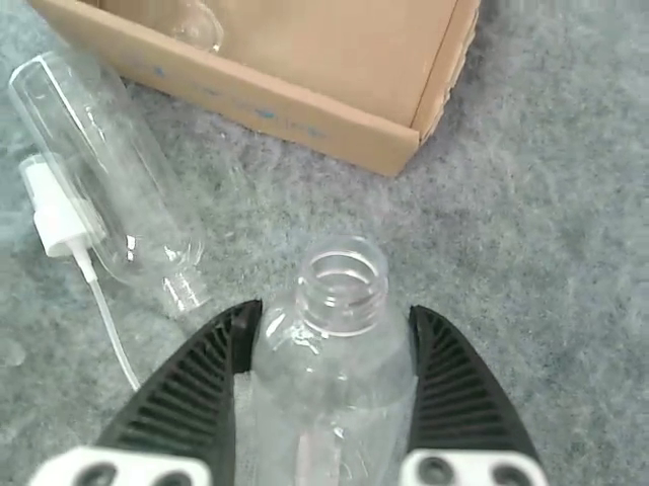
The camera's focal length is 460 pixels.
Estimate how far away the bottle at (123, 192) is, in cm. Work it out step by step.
True span ≈ 13.0 cm
Edges: (47, 54), (189, 310)
Apparent span = √((189 − 47)² + (310 − 54)²) = 293 px
Depth = focal length × true span / apparent span = 460 × 13.0 / 293 = 20.4 cm
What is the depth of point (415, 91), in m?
0.23
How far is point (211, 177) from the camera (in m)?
0.23
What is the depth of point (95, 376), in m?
0.21
